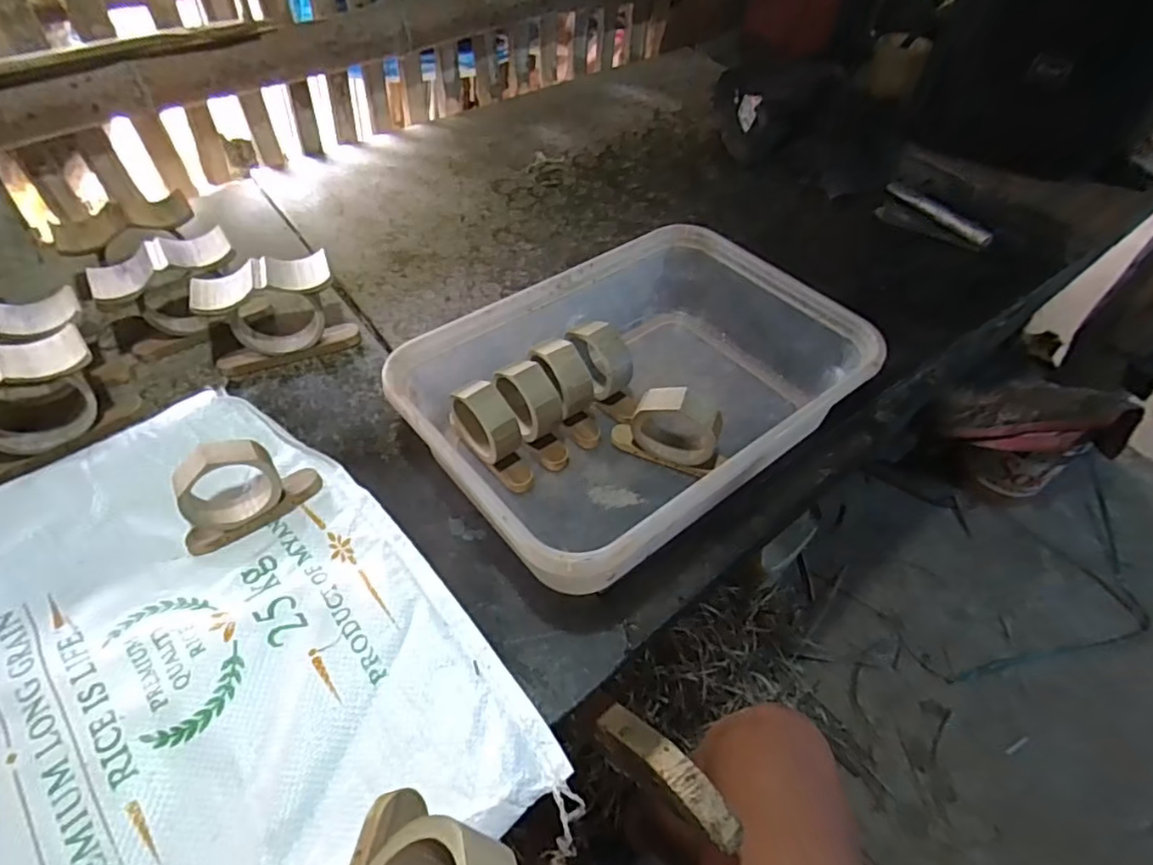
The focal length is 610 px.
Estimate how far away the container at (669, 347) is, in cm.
52.4
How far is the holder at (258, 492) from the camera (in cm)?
45.8
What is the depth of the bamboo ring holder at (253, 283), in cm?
57.5
